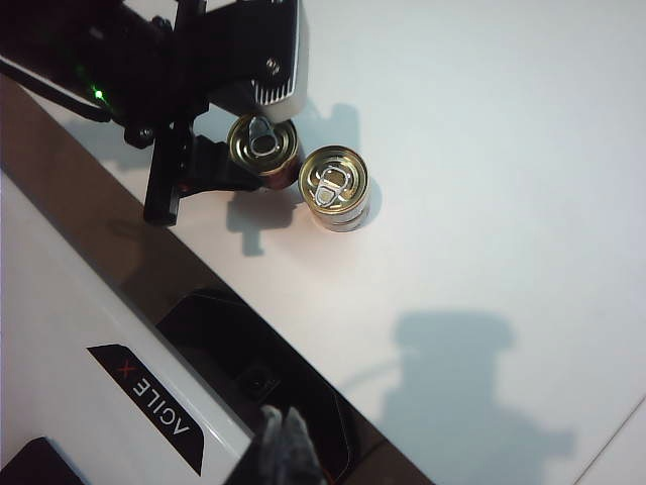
- breadth of the can seen at (333, 177): 5.3 cm
- depth of the can seen at (333, 177): 35.0 cm
